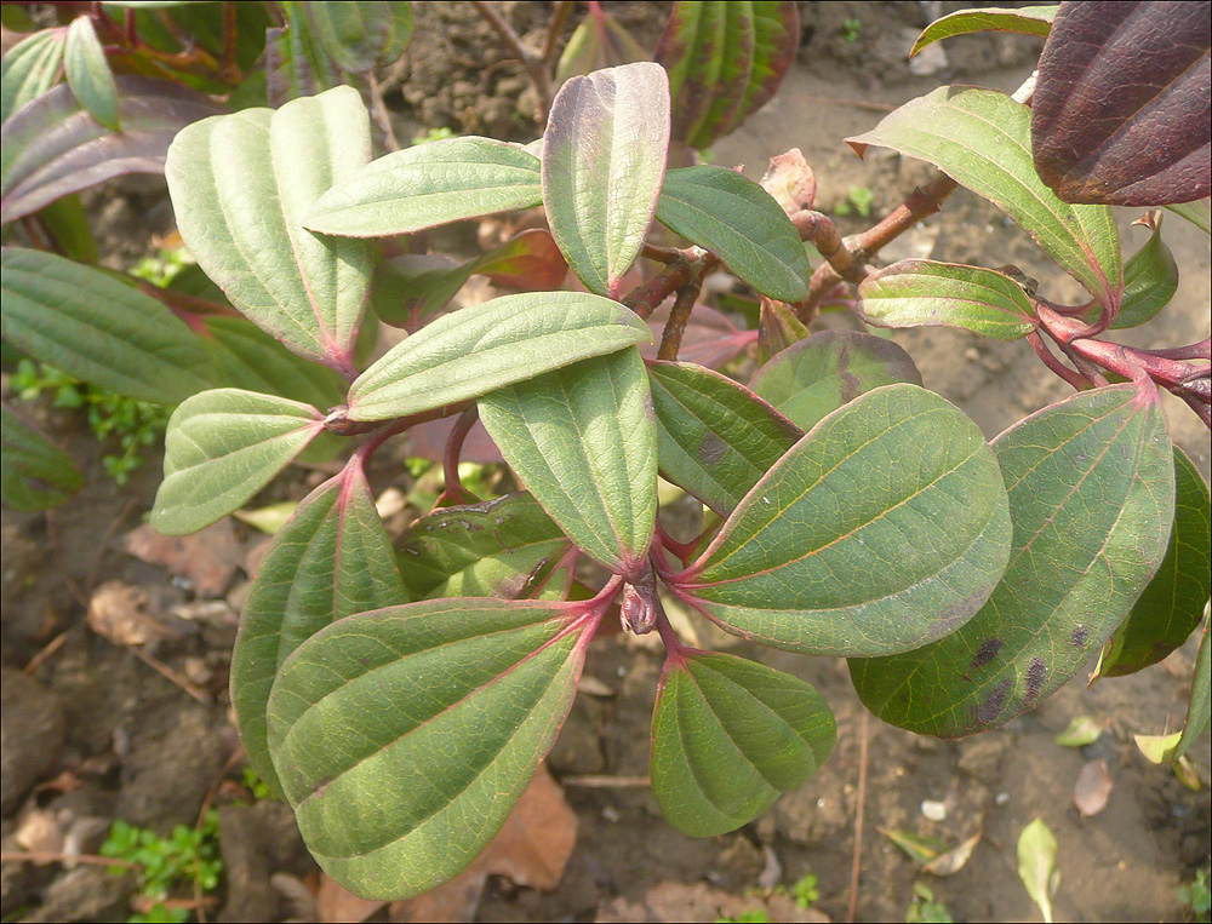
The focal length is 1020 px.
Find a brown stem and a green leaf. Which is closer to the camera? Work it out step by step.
Brown stem: pixel (678, 320), depth ≈ 28.8 cm
Green leaf: pixel (1048, 570), depth ≈ 23.5 cm
Depths: 23.5 < 28.8
Closer: green leaf
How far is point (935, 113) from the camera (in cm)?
27.2
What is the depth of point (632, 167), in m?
0.244
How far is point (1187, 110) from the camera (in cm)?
21.8
